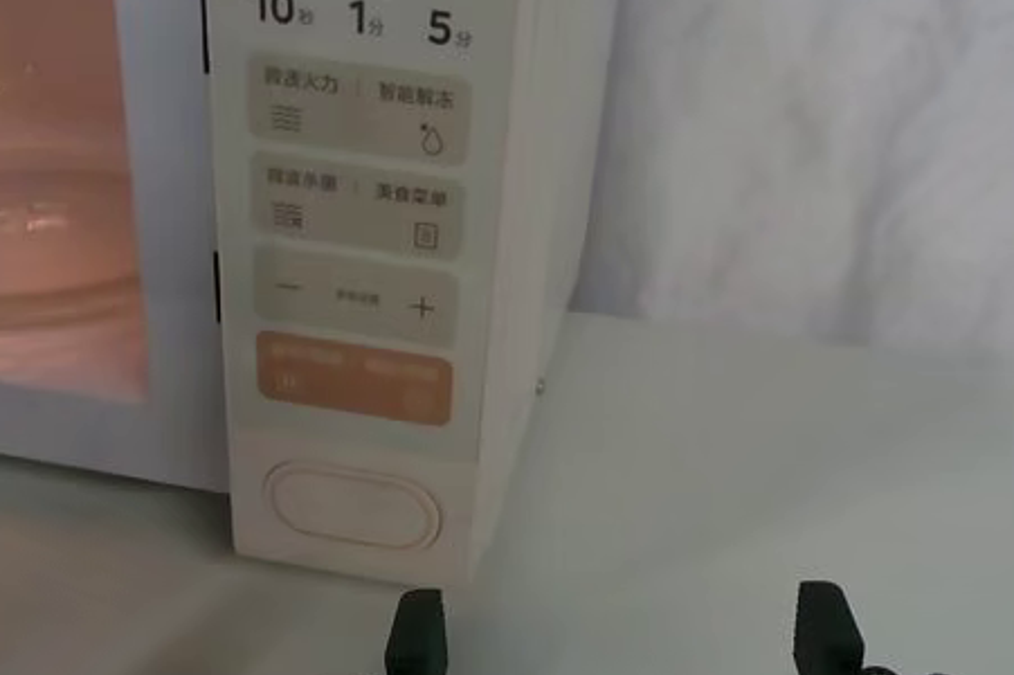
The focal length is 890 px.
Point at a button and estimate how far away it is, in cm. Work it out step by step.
Pixel: (306, 289)
Edge pixels: (255, 279), (455, 311)
Size in the image = √((455 − 255)² + (311 − 279)²) = 203 px
Physical size ≈ 5.7 cm
Depth = focal length × physical size ÷ size in the image = 890 × 5.7 ÷ 203 = 25.0 cm
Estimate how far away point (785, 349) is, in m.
0.52
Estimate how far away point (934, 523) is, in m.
0.38
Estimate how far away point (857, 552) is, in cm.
35.4
